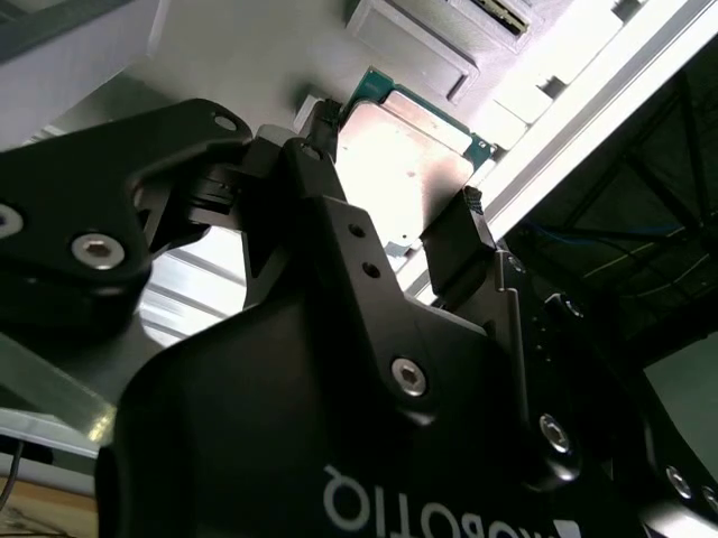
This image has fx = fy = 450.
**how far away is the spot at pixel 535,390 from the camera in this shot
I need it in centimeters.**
~8.3 cm

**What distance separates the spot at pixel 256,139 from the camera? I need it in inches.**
~4.7 in

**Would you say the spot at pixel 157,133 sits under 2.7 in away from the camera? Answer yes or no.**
No

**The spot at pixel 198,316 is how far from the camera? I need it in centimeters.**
~30.8 cm

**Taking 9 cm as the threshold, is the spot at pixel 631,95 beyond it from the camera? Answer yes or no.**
Yes

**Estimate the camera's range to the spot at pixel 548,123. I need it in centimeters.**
~22.2 cm

